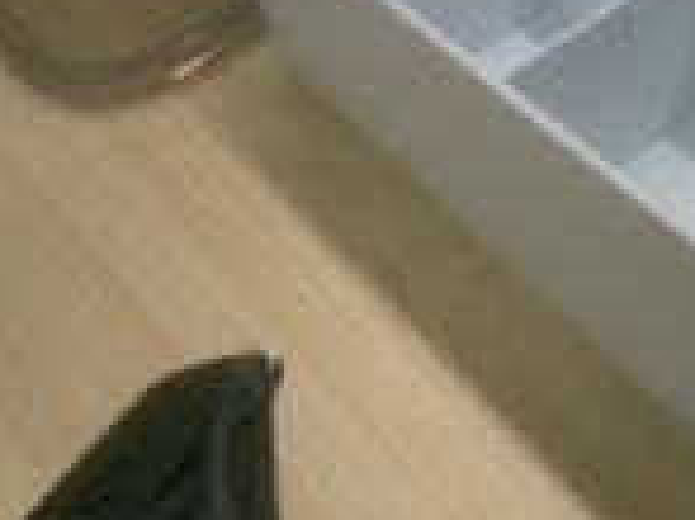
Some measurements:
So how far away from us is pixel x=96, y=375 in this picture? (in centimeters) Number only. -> 27
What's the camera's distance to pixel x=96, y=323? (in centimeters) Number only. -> 28
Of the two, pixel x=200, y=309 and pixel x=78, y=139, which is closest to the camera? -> pixel x=200, y=309
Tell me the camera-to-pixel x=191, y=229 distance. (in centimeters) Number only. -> 29
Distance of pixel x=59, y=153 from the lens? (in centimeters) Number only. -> 32
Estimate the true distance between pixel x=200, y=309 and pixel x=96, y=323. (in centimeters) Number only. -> 3
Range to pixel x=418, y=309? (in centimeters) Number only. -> 26
